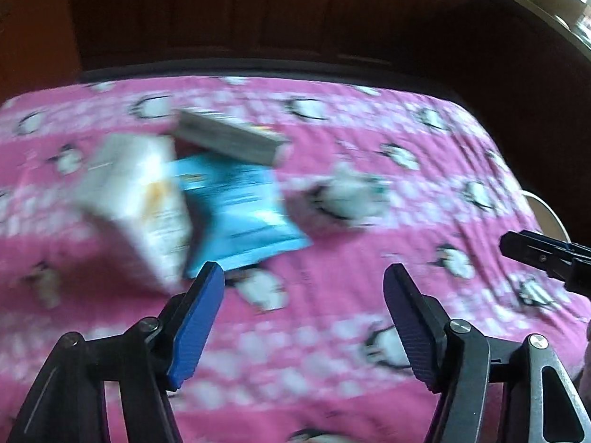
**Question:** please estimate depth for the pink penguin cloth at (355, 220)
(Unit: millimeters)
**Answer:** 265

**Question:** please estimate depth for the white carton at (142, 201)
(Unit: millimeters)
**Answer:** 118

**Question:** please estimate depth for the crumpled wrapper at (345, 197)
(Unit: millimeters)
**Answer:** 249

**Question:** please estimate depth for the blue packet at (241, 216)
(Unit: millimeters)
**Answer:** 198

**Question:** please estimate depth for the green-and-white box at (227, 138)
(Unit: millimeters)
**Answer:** 240

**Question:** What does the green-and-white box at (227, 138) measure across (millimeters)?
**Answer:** 34

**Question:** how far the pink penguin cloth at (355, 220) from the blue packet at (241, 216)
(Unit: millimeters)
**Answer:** 112

